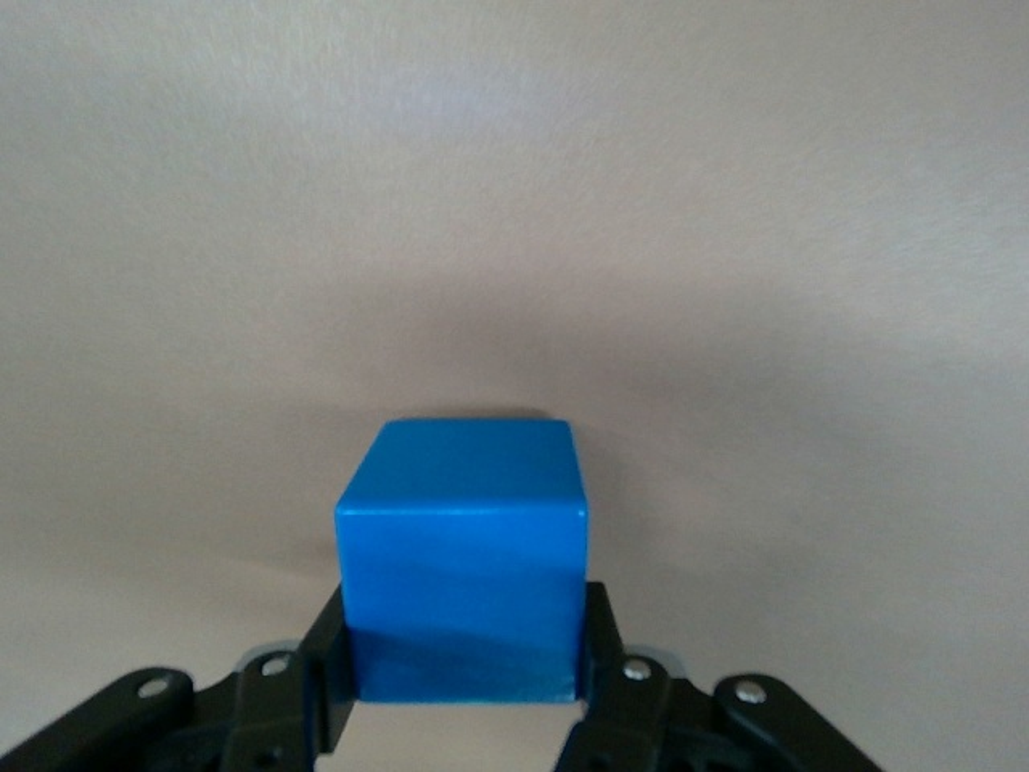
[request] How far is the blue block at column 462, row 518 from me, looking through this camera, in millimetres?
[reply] The blue block at column 462, row 518 sits about 123 millimetres away.
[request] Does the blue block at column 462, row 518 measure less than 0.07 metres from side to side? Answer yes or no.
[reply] Yes
